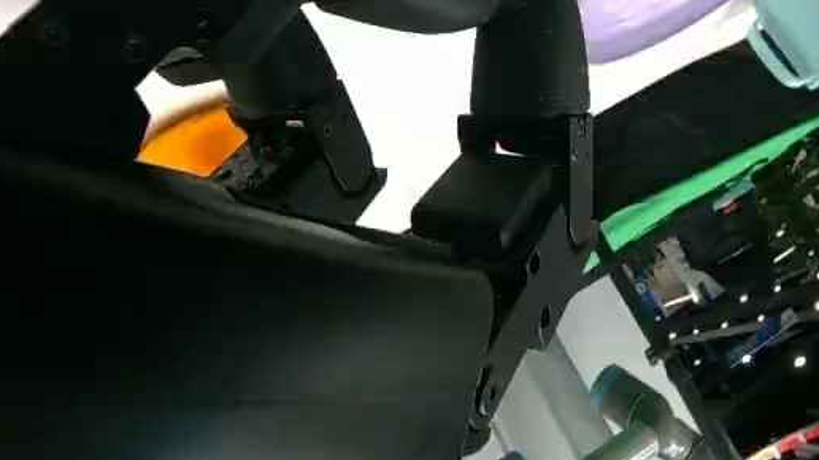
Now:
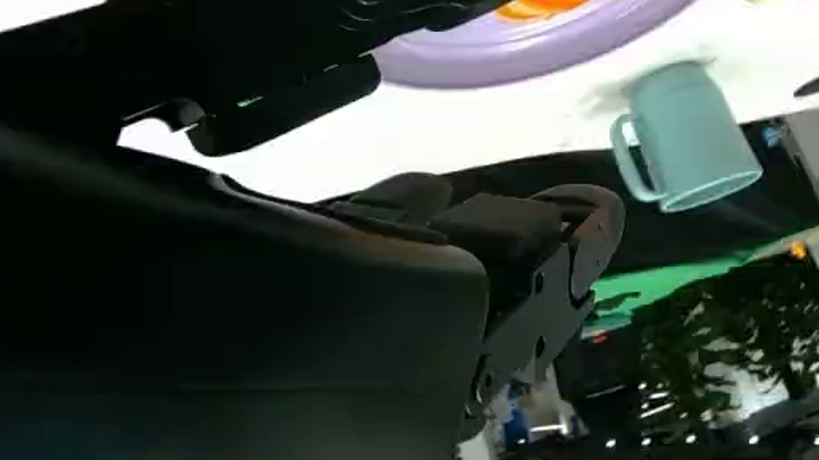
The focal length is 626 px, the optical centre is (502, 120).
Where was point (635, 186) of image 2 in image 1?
[784, 77]
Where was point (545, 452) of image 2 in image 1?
[683, 322]
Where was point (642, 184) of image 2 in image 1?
[789, 74]
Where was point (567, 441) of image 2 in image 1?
[701, 307]
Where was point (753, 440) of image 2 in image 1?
out of view
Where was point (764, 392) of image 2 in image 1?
out of view
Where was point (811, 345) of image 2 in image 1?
out of view
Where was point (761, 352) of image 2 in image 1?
out of view
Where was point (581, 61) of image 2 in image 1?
out of view
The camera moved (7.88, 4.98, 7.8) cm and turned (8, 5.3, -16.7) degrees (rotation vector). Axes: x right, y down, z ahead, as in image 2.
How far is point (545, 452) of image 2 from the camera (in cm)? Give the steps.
Same point in image 1: (683, 322)
Lens distortion: small
Without the rotation = (683, 322) rotated by (-8, -5.3, 16.7) degrees = (551, 456)
Shift in x = 551 − 545 = 6 px, too small to triangulate
Estimated depth ≈ 486.0 cm
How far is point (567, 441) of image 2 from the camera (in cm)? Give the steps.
Same point in image 1: (701, 307)
Lens distortion: small
Without the rotation = (701, 307) rotated by (-8, -5.3, 16.7) degrees = (573, 445)
Shift in x = 573 − 567 = 6 px, too small to triangulate
Estimated depth ≈ 481.3 cm
